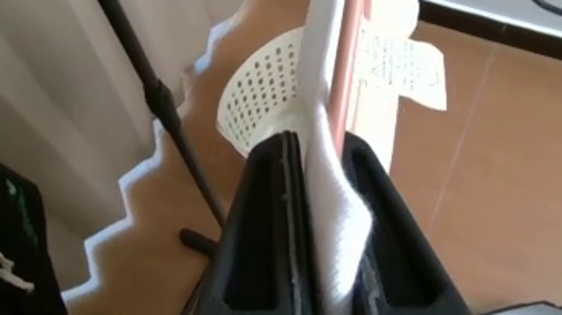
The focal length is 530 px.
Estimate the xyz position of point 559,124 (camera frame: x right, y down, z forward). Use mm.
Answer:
(795, -94, 1520)

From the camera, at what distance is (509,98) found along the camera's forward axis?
5.189ft

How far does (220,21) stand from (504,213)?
3.379 feet

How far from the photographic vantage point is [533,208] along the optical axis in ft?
4.627

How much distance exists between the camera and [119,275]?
56.50 inches

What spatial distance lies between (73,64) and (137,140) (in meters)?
0.405

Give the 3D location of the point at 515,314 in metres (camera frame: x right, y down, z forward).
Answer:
(0.468, 0.314, 1.048)

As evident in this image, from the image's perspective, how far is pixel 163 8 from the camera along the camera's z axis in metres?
1.359

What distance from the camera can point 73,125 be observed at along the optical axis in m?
1.173

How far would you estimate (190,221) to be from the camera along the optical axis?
1.487 meters

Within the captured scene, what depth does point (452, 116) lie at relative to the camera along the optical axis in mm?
1568

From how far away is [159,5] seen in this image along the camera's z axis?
52.90 inches

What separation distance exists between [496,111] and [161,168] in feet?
3.298

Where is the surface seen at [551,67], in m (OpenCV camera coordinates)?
(0.814, -0.271, 1.608)

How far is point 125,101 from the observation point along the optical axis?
133.2cm

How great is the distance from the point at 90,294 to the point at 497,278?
1.074 metres

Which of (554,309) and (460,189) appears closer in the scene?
(554,309)

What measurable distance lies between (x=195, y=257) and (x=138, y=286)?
0.563 ft

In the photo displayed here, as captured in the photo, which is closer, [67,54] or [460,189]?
[67,54]

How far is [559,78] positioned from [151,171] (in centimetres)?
124.7
